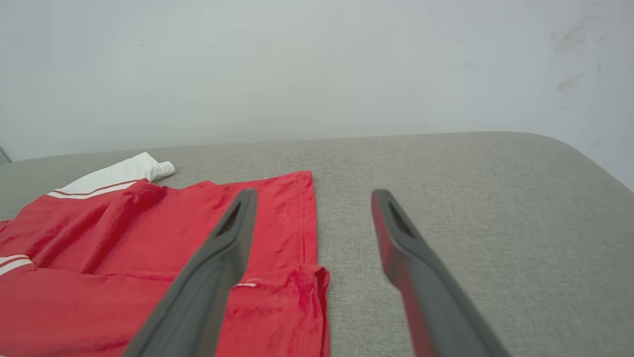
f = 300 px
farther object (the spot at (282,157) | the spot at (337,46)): The spot at (337,46)
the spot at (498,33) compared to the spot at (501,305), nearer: The spot at (501,305)
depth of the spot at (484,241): 0.28 meters
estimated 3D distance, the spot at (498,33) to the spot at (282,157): 0.47 meters
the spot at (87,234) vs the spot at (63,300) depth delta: 0.08 meters
